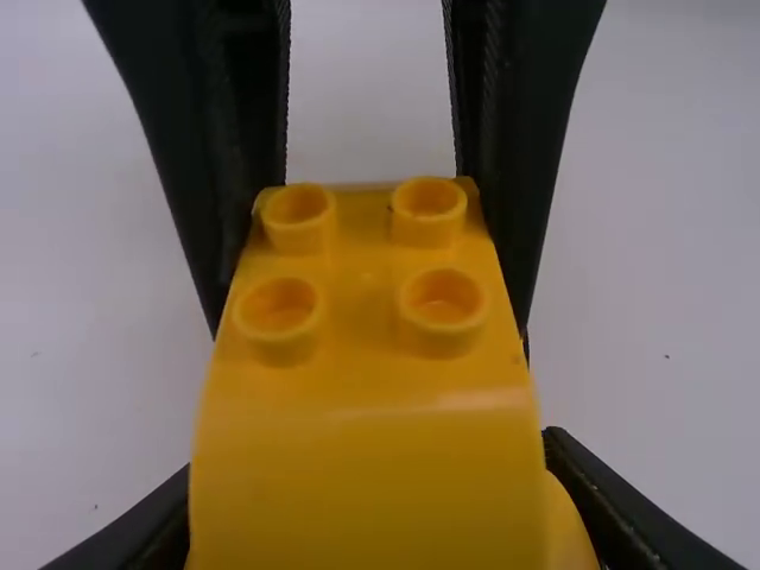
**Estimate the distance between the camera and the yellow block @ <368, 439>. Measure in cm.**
Roughly 4.6 cm

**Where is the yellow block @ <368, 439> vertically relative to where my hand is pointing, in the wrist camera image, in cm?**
Up by 3.9 cm

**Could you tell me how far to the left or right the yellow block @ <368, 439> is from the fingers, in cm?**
Left by 0.3 cm

